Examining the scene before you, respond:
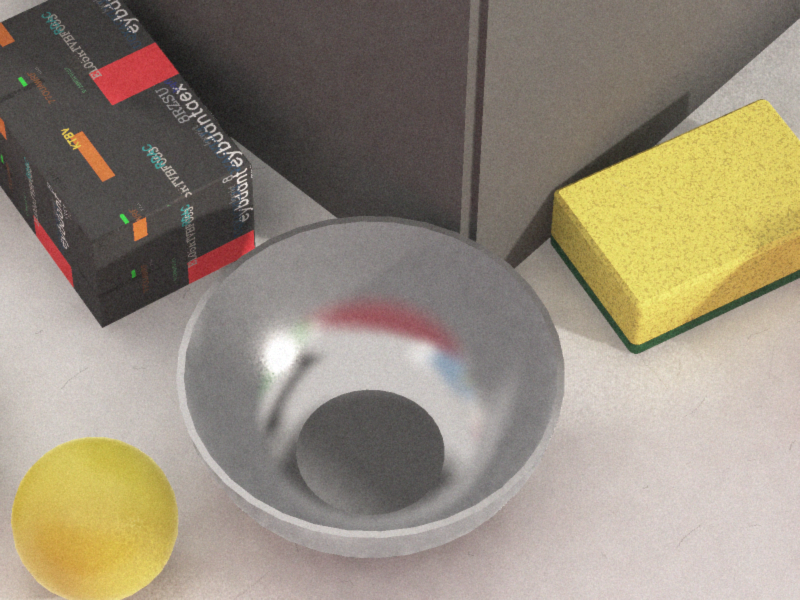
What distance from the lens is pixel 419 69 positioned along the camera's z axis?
1251 millimetres

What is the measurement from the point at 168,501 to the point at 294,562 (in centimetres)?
6.8

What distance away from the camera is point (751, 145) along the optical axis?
1365mm

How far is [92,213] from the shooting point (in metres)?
1.307

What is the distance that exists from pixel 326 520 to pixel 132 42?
9.13 inches

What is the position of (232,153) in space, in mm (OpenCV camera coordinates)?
(-71, -62, 1326)

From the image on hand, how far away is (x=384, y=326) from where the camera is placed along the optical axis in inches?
52.38

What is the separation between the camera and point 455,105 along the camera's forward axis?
4.096 feet

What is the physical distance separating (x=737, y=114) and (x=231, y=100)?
223mm

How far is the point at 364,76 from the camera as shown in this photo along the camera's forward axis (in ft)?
4.224

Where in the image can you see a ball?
[94, 519]

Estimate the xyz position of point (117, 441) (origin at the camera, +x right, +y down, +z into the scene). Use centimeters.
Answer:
(-11.3, 5.6, 125.1)

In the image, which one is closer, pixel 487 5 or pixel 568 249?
pixel 487 5

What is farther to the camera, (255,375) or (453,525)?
(255,375)

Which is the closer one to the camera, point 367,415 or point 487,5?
point 487,5

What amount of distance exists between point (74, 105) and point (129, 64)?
32 mm

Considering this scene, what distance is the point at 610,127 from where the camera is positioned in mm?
1359

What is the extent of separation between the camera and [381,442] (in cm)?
131.2
